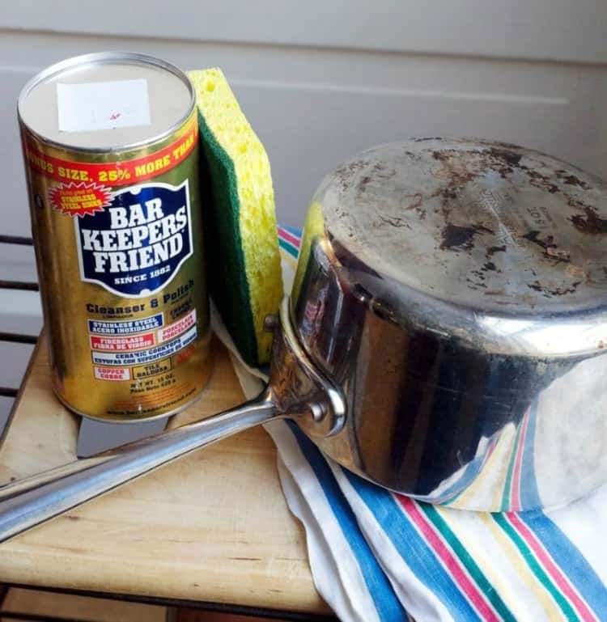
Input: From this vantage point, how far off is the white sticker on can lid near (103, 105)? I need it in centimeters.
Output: I'd estimate 56.6 cm.
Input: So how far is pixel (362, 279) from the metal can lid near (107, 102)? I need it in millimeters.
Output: 134 mm or so.
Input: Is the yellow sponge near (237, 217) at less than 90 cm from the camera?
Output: yes
